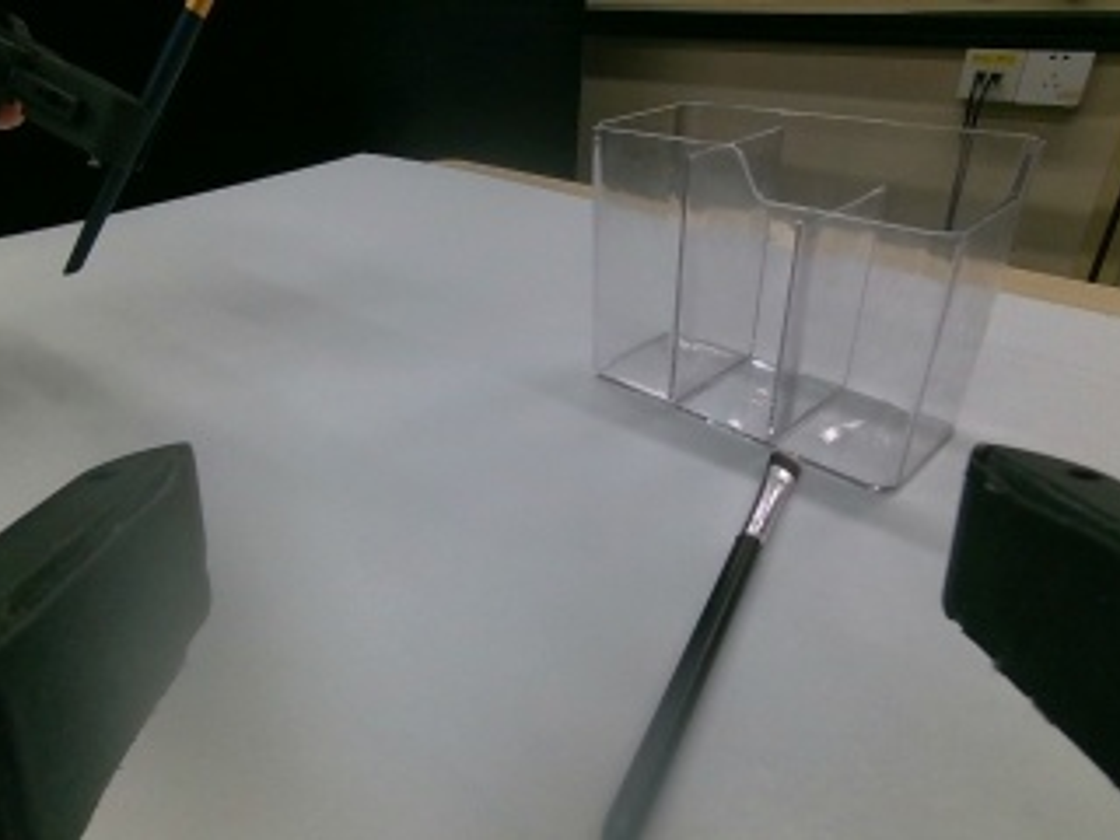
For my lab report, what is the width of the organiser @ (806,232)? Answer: I'd put it at 0.129 metres.
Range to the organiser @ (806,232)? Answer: I'd say 0.222 metres.
